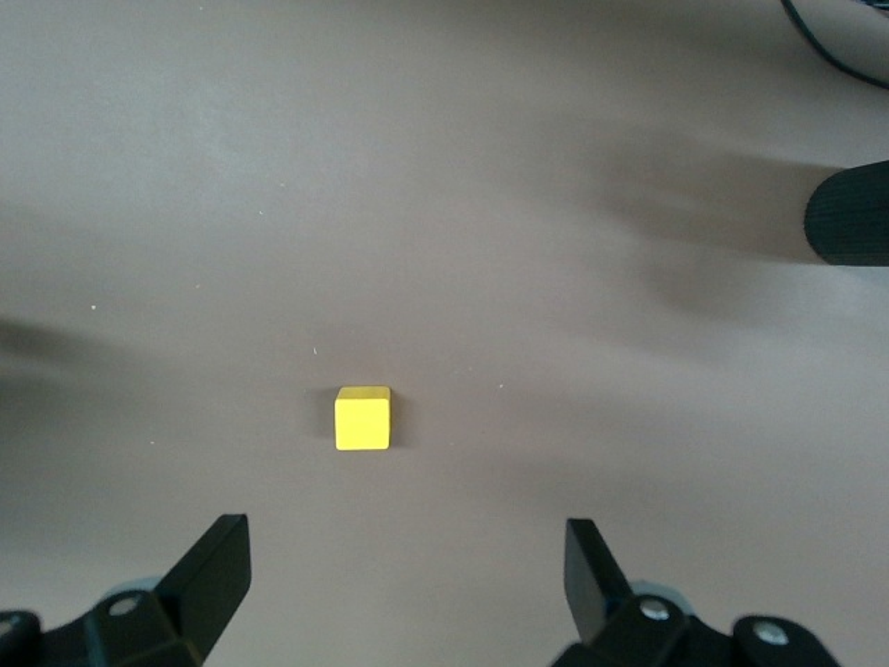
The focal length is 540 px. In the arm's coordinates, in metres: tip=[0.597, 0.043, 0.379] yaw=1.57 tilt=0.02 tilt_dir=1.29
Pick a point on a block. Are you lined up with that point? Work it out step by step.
Block: pixel (363, 417)
Going straight down, the gripper lands at: (424, 348)
Error right in the image: about -0.058 m
Error up in the image: about -0.057 m
Image right, in the arm's axes = (cos(yaw), sin(yaw)) = (cos(1.57), sin(1.57)) = (0.001, 1.000)
Image up, in the arm's axes = (-sin(yaw), cos(yaw)) = (-1.000, 0.001)
Move = error right * image right + error up * image up = -0.058 * (0.001, 1.000) + (-0.057) * (-1.000, 0.001) = (0.057, -0.058) m
New position = tip + move = (0.597, 0.043) + (0.057, -0.058) = (0.654, -0.015) m
Length of the move = sqrt(0.057^2 + (-0.058)^2) = 0.081 m
Lined up (within 0.02 m)? 0.081 >= 0.02, so no
